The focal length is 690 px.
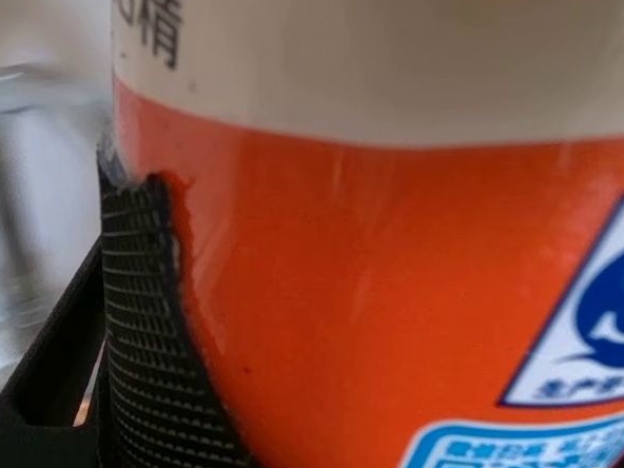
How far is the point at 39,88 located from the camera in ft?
1.526

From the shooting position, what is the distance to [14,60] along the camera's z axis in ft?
1.449

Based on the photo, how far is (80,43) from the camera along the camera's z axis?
47.3 cm

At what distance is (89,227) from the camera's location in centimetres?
55.1

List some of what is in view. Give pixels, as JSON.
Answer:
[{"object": "orange bottle", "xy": [400, 291]}]

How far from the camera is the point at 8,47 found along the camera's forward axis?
1.423 feet

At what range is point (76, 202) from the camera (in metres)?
0.534

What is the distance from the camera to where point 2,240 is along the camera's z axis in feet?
1.450
